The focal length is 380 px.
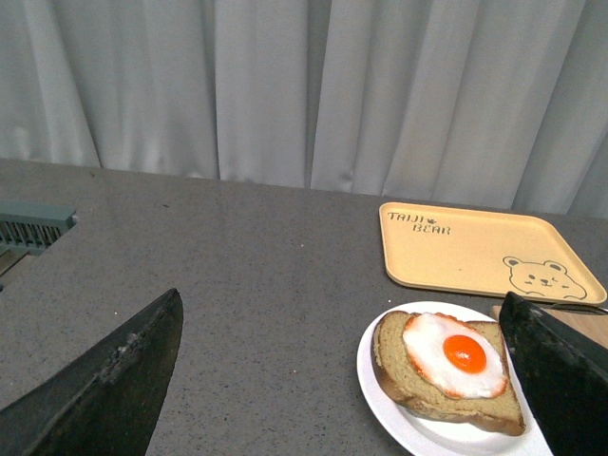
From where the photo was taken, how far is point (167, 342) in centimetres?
8.7

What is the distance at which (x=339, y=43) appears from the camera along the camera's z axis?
597 millimetres

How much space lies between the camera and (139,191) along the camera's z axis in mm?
720

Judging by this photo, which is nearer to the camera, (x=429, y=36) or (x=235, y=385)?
(x=235, y=385)

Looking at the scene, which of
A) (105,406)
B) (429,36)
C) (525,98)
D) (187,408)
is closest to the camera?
(105,406)

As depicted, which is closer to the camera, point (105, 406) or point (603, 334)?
point (105, 406)

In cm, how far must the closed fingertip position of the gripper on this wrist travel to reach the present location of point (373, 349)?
30.2

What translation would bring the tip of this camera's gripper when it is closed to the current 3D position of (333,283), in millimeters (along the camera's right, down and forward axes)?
(32, 51, 425)

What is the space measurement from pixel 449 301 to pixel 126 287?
430 millimetres

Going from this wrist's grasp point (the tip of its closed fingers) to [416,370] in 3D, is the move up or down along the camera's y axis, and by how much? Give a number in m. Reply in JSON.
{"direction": "down", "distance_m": 0.109}

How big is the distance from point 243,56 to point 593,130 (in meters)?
0.61

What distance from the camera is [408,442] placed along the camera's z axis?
0.32 meters

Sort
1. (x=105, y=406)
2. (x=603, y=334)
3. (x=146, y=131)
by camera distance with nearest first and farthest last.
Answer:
1. (x=105, y=406)
2. (x=603, y=334)
3. (x=146, y=131)

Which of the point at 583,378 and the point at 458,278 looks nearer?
the point at 583,378

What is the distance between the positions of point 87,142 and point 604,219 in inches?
41.13

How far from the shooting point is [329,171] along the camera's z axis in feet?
2.39

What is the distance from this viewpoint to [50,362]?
1.303ft

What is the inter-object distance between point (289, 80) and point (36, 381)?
1.793 feet

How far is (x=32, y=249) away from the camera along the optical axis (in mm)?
660

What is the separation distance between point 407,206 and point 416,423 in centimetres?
43.7

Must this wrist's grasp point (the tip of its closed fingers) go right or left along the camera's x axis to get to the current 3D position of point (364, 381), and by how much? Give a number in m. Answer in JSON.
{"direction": "right", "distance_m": 0.048}

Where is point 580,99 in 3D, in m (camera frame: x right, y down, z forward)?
(0.462, -0.223, 0.626)

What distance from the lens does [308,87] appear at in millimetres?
662

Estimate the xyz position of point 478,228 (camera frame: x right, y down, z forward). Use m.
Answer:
(0.313, -0.009, 0.676)

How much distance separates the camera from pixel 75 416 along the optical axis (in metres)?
0.06

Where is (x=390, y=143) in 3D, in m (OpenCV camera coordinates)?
(0.159, -0.163, 0.691)

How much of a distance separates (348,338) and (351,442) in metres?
0.12
